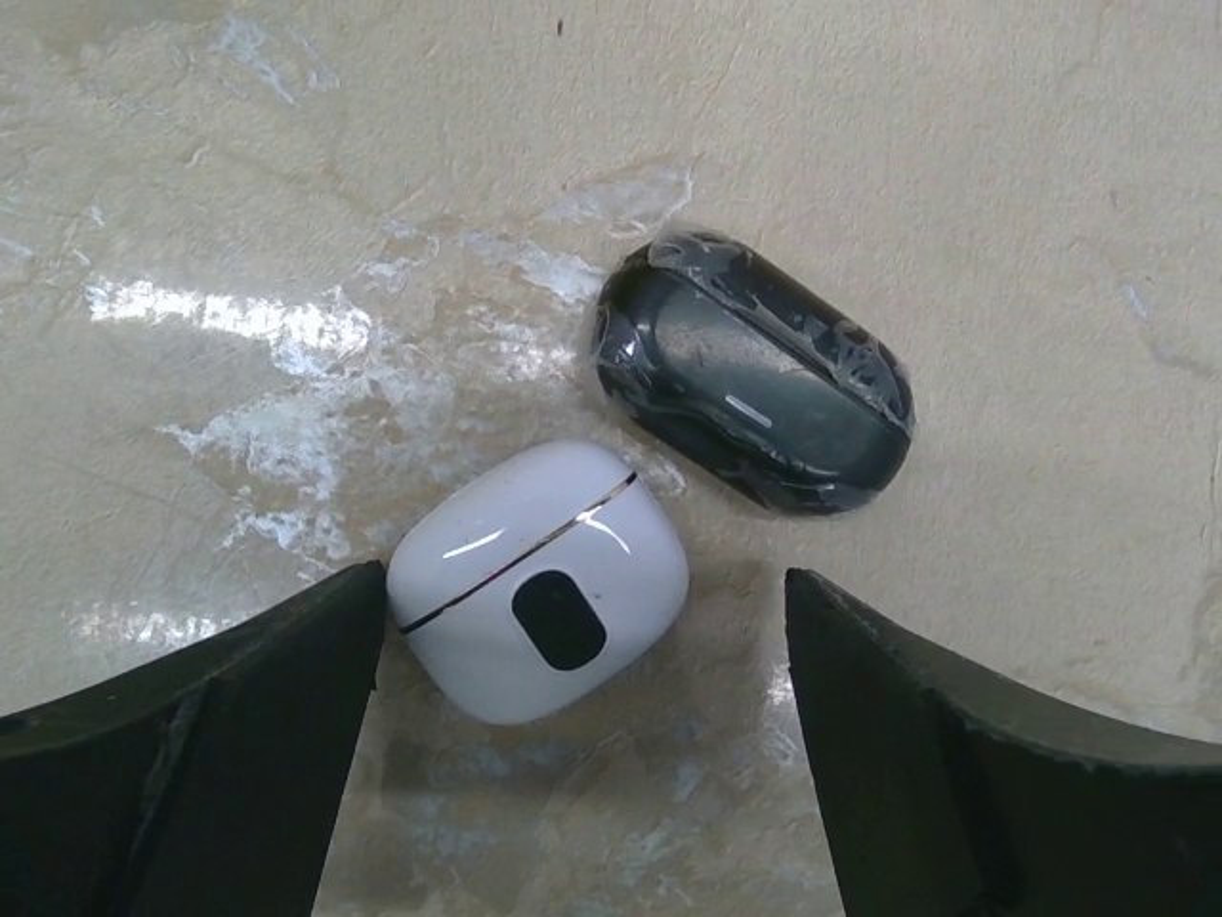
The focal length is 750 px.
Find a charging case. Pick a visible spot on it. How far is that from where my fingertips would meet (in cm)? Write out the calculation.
Where the fingertips would meet: pixel (582, 587), depth ~ 14.8 cm
Charging case: pixel (545, 574), depth ~ 13.2 cm
Forward = object depth - fingertip depth = 13.2 - 14.8 = -1.6 cm
Right of the fingertips ~ -0.6 cm
Down from the fingertips ~ -0.5 cm
Straight-line distance = sqrt(forward**2 + right**2 + down**2) = sqrt((-1.6)**2 + (-0.6)**2 + (-0.5)**2) = 1.8 cm
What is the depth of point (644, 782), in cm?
16.0
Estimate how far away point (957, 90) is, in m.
0.160
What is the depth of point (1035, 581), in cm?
16.8
